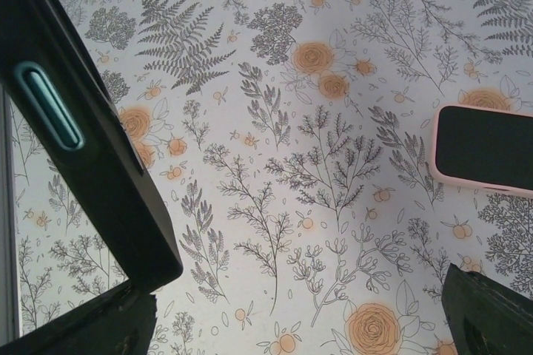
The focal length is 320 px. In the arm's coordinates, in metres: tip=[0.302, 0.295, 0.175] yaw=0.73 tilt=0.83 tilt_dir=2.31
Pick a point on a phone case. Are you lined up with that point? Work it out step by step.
Phone case: pixel (502, 189)
Spot straight below the gripper: (312, 304)
Gap right in the image ≈ 0.155 m
Gap up in the image ≈ 0.085 m
Image right, in the arm's axes = (cos(yaw), sin(yaw)) = (cos(0.73), sin(0.73)) = (0.745, 0.667)
Image up, in the arm's axes = (-sin(yaw), cos(yaw)) = (-0.667, 0.745)
Move = gap right × image right + gap up × image up = 0.155 × (0.745, 0.667) + 0.085 × (-0.667, 0.745) = (0.059, 0.167) m
Goal = tip + move = (0.302, 0.295) + (0.059, 0.167) = (0.361, 0.462) m
Distance to move = √(0.059² + 0.167²) = 0.177 m
Lined up (within 0.02 m)? 0.177 ≥ 0.02, so no
